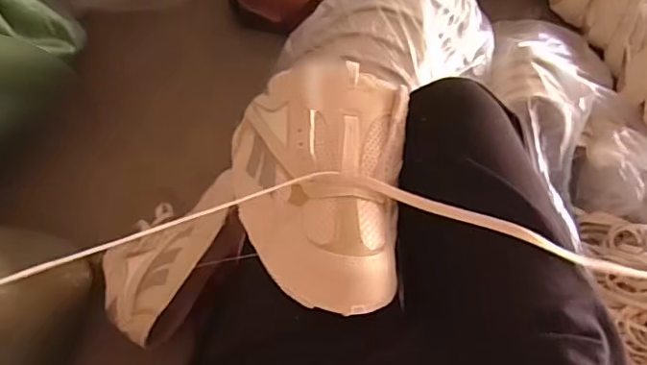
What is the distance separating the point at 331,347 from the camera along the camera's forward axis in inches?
15.06

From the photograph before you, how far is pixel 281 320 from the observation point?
1.264ft

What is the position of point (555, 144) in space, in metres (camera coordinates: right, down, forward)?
(0.268, -0.044, 0.637)

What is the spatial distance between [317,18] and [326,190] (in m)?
0.31

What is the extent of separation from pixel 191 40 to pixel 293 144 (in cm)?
46.2

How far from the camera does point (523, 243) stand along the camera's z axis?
0.38 meters

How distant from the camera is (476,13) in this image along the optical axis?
2.149 feet

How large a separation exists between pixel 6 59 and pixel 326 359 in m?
0.43

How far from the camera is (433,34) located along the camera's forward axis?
1.987ft

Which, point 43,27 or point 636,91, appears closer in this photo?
point 43,27

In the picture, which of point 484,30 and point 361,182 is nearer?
point 361,182

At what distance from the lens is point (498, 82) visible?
0.65 metres

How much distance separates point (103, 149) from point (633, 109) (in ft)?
2.30

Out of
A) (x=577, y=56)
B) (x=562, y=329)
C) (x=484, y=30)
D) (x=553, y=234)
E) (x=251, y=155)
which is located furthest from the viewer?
(x=577, y=56)

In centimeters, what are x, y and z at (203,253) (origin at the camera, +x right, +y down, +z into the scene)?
(-11.9, 7.0, 54.5)

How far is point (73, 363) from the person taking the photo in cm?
70.3

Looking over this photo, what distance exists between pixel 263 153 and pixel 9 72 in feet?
1.04

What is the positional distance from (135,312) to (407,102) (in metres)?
0.35

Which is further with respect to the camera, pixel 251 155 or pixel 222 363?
pixel 251 155

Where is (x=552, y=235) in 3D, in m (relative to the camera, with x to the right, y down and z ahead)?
(0.159, 0.037, 0.383)

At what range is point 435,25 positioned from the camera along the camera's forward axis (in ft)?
2.01

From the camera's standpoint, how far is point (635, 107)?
0.74 m

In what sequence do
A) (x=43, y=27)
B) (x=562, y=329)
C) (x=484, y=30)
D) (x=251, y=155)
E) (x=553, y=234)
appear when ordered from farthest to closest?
(x=484, y=30)
(x=43, y=27)
(x=251, y=155)
(x=553, y=234)
(x=562, y=329)
